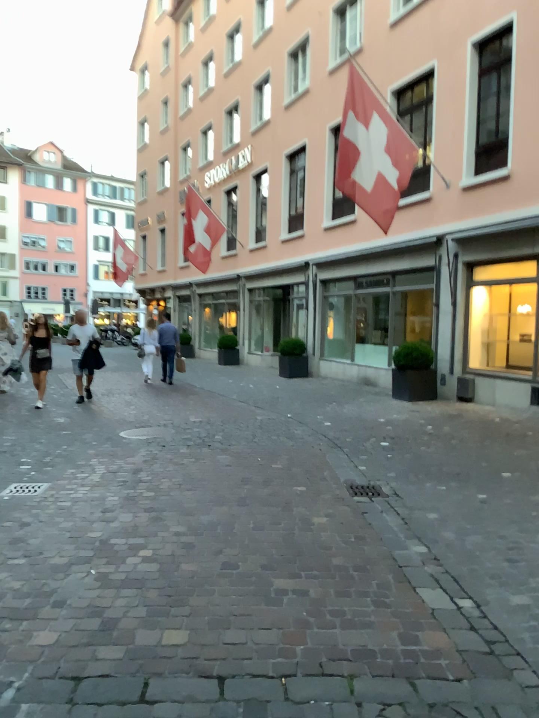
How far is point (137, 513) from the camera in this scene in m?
4.16

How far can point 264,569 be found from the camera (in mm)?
3219

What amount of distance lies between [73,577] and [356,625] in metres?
1.47

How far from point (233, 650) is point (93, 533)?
1639 mm

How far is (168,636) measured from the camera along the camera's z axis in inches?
99.2

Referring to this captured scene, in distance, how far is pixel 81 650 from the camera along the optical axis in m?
2.41

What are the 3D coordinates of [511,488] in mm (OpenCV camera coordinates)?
(1964, 1109, 4820)

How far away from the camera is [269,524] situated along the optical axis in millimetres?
3963

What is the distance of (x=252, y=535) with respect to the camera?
3740 mm

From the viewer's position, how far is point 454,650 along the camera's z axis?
2.49 m

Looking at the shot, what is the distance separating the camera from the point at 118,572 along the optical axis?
3.16 metres

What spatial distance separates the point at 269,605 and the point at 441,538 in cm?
145

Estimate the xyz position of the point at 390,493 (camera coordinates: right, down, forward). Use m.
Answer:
(0.97, 1.13, 4.73)

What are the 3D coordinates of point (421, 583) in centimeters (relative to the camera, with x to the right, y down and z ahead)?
(80, 122, 312)

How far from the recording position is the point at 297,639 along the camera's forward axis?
2520 mm
